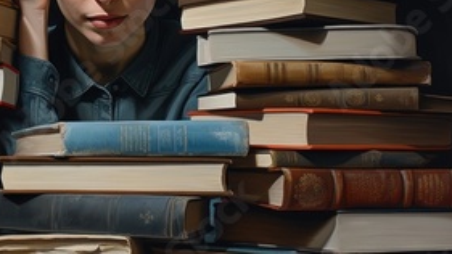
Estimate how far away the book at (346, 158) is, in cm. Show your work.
Edges: (235, 158), (436, 158)
True span: about 37.1 cm
Span in the image = 436 - 235 = 201 px
Focal length: about 1110 px
Distance from the camera = focal length * true span / span in the image = 1110 * 37.1 / 201 = 204.9 cm
